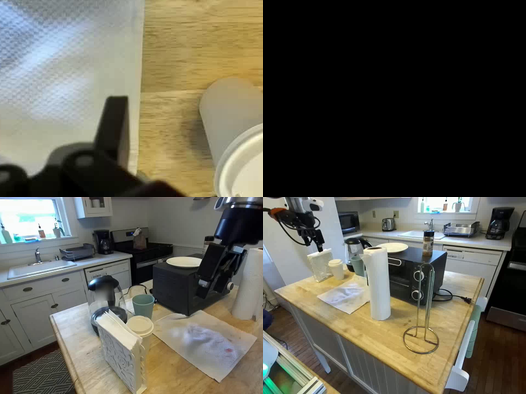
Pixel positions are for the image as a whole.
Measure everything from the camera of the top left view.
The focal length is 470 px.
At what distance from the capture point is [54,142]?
1.472ft

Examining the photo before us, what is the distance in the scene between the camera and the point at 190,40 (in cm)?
41.8

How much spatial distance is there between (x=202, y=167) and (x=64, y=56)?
19.8 centimetres

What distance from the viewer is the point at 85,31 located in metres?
0.393

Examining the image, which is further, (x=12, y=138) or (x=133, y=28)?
(x=12, y=138)

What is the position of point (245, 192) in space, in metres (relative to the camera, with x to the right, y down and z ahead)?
(0.087, 0.071, 0.360)

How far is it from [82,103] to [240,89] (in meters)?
0.143

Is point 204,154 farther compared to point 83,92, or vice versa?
point 204,154

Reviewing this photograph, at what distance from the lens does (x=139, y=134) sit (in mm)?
465

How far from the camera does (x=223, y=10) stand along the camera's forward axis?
407 mm

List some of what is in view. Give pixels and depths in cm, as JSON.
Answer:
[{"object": "cup", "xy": [235, 110], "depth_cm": 39.0}]

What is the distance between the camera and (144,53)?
0.417 m

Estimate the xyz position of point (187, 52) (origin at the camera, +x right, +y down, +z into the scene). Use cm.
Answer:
(5.1, -4.2, 42.4)

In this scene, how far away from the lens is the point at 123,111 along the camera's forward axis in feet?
0.479

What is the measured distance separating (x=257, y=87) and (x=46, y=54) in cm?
20.4

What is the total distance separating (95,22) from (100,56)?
0.105 feet

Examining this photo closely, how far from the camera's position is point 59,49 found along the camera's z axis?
15.64 inches

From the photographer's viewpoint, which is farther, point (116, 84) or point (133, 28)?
point (116, 84)
